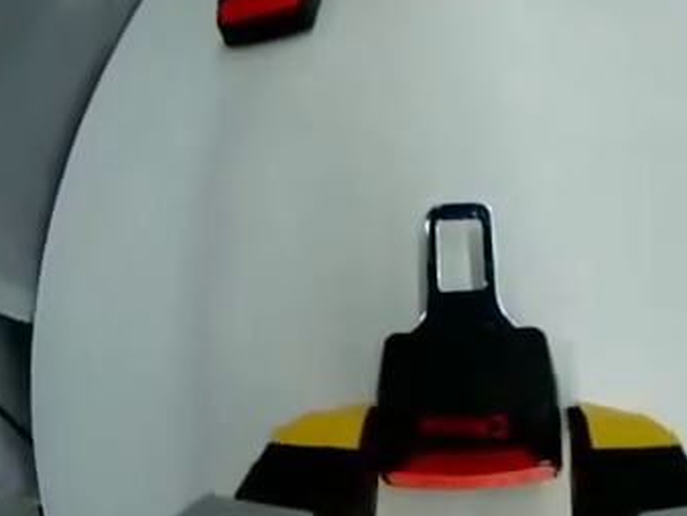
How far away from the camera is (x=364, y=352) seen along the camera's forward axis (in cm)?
14.0

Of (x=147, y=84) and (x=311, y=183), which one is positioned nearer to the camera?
(x=311, y=183)

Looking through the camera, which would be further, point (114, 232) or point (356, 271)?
point (114, 232)

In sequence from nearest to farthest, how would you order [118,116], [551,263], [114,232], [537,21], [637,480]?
[637,480] → [551,263] → [537,21] → [114,232] → [118,116]

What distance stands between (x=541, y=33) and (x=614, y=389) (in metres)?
0.155

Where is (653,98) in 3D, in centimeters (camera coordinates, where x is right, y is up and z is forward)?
(12.7, 6.7, 13.6)

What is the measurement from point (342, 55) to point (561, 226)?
12.5 centimetres

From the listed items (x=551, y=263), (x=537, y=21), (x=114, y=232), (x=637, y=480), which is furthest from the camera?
(x=114, y=232)

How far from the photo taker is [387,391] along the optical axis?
0.386ft

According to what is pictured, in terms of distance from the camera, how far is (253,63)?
19.9cm

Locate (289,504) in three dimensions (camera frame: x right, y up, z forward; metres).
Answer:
(-0.013, -0.045, 0.071)

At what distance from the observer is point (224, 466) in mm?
141

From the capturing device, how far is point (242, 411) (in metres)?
0.145

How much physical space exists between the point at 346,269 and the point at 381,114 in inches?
2.57

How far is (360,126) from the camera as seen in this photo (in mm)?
168

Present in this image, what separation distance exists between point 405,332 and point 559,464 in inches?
2.37

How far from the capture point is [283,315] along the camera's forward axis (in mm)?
152

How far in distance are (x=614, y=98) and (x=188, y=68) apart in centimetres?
21.7

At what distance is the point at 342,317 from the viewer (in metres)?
0.146

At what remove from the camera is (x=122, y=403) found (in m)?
0.161

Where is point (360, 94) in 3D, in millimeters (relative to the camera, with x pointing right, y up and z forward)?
(5, 69, 173)

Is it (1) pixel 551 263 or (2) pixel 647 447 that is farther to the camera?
(1) pixel 551 263

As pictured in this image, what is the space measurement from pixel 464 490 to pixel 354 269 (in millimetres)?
83
